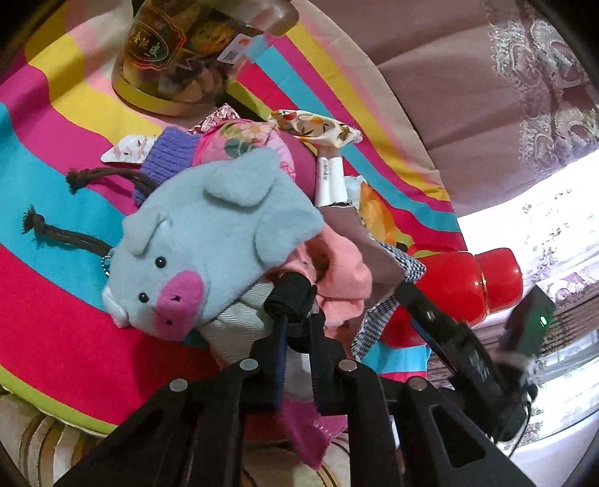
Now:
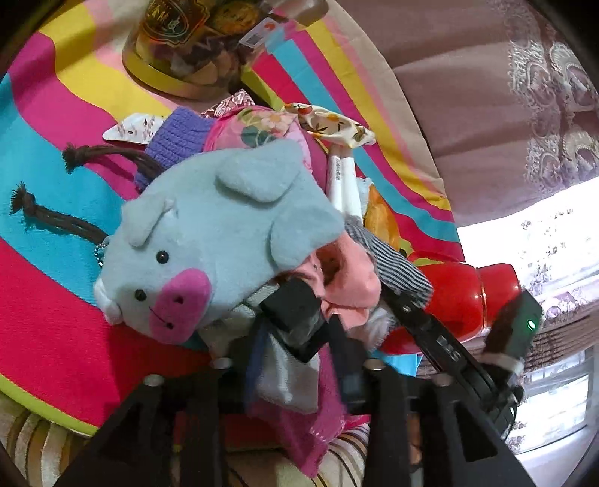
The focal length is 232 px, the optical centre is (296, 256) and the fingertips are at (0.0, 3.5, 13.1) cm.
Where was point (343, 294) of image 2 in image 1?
[334, 287]
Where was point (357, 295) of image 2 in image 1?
[348, 287]
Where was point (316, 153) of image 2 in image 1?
[302, 156]
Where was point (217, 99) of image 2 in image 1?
[204, 114]
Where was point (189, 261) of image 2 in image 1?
[183, 265]
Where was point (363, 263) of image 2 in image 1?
[350, 256]
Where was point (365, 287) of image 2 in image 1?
[355, 279]
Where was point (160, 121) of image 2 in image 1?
[152, 140]
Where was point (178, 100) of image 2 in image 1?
[168, 119]
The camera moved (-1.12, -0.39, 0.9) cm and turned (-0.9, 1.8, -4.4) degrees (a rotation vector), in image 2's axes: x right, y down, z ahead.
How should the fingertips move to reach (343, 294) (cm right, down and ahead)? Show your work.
Match in image 1: (334, 287)
Lens distortion: small
With the camera's turn undone = (334, 287) rotated by (0.9, -1.8, 4.4) degrees = (324, 286)
Parallax in x = 324 - 343 = -19 px
Pixels from centre = 324 - 296 = 28 px
Depth = (focal length × move right - pixels from centre × move ahead) / parallax = (232 × (-1.12) - 28 × 0.9) / (-19) = (-259.84 - 25.2) / (-19) = -285.04 / (-19) = 15.0 cm
Right of the camera = (x - centre x) × depth / focal length = (343 - 296) × 15.0 / 232 = 3.0 cm
Down from the camera = (y - centre y) × depth / focal length = (294 - 256) × 15.0 / 232 = 2.5 cm
Offset = (right, down, depth) - fingertips = (3.0, 2.5, 15.0) - (0.0, 3.5, 13.1) = (3.0, -1.0, 1.9) cm
Between the fingers? no
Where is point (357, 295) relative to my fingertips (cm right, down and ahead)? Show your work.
Match in image 1: (348, 287)
Lens distortion: small
With the camera's turn undone = (348, 287) rotated by (0.9, -1.8, 4.4) degrees = (338, 287)
Parallax in x = 338 - 357 = -19 px
Pixels from centre = 338 - 296 = 42 px
Depth = (focal length × move right - pixels from centre × move ahead) / parallax = (232 × (-1.12) - 42 × 0.9) / (-19) = (-259.84 - 37.8) / (-19) = -297.64 / (-19) = 15.7 cm
Right of the camera ≈ 4.3 cm
Down from the camera ≈ 2.7 cm
Offset = (right, down, depth) - fingertips = (4.3, 2.7, 15.7) - (0.0, 3.5, 13.1) = (4.3, -0.8, 2.6) cm
Between the fingers? no
